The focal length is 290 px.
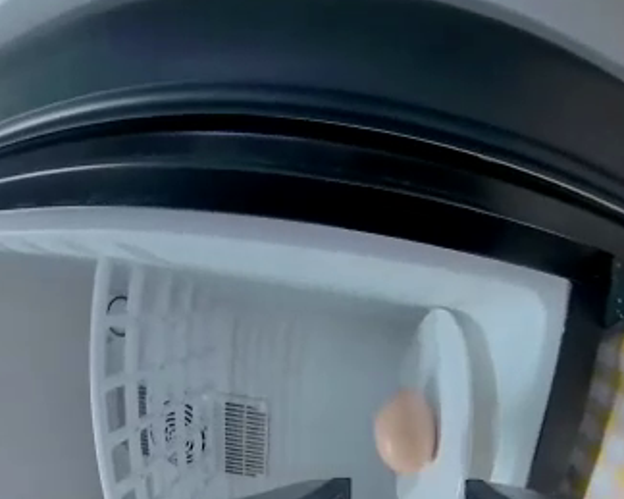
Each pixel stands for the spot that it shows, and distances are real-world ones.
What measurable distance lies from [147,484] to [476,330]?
24.9cm

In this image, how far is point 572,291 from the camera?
0.261 feet

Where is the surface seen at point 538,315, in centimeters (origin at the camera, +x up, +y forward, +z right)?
(-2.0, 8.5, 8.3)

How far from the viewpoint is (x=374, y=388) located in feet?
0.899

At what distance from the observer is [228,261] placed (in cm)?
14.7

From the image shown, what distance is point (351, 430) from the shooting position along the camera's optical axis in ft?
0.881

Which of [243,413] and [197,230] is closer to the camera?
[197,230]

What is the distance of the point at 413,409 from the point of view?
14.7 centimetres

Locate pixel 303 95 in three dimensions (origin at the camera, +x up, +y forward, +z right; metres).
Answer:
(0.029, 0.056, -0.003)

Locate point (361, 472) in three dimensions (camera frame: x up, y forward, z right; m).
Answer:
(-0.241, 0.254, 0.041)

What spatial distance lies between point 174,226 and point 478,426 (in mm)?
145

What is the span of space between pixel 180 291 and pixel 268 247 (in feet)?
0.517

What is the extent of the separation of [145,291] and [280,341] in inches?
5.97

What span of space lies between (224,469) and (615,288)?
0.390 meters

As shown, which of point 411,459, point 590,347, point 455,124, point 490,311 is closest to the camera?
point 455,124

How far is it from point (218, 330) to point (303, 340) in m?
0.089

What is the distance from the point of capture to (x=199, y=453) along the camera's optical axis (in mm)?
252

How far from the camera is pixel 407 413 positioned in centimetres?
14.7

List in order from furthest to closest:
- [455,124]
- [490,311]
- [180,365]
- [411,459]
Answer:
1. [180,365]
2. [411,459]
3. [490,311]
4. [455,124]

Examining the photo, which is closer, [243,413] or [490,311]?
[490,311]

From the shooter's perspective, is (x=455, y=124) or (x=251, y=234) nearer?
(x=455, y=124)

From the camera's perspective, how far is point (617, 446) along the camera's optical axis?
0.192 ft

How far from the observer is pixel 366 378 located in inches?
10.93
